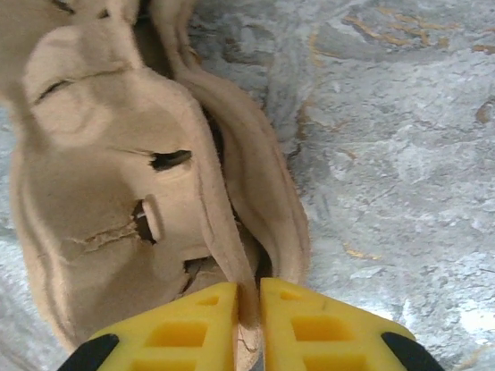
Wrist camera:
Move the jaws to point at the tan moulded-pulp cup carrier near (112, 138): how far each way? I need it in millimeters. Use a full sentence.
For a straight-on approach to the tan moulded-pulp cup carrier near (112, 138), shift the end effector 49mm to the left and 27mm up.
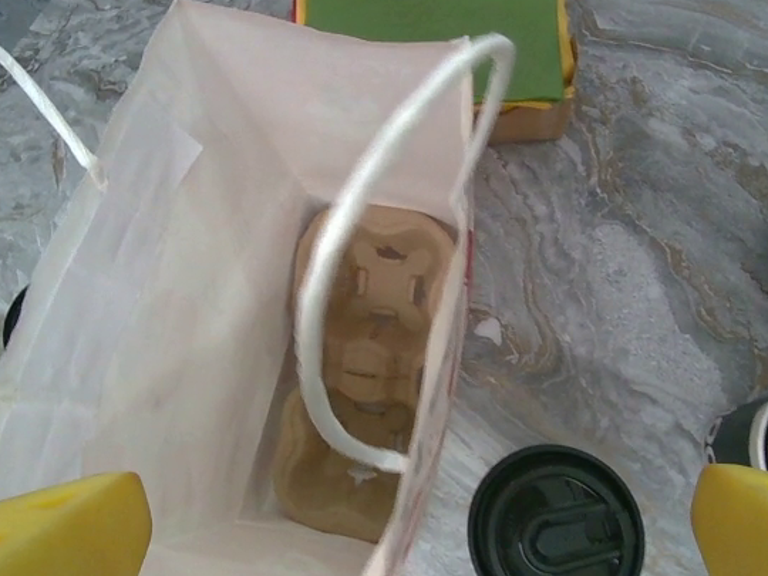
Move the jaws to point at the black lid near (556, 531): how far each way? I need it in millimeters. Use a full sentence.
For a straight-on approach to the black lid near (556, 531), shift the end effector 68mm to the right and 151mm down.
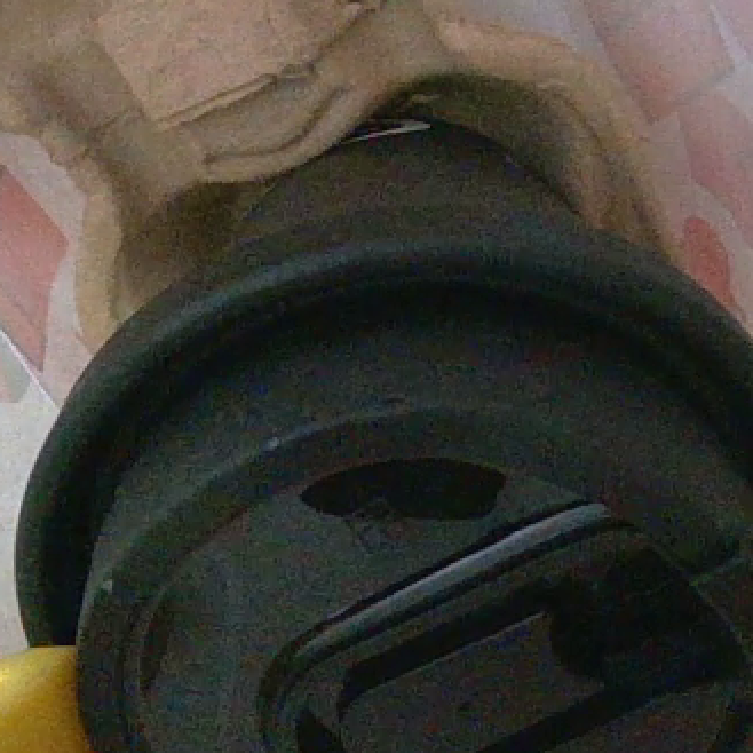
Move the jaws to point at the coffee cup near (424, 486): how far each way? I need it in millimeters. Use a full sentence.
For a straight-on approach to the coffee cup near (424, 486), shift the end effector 1mm to the left and 28mm up.
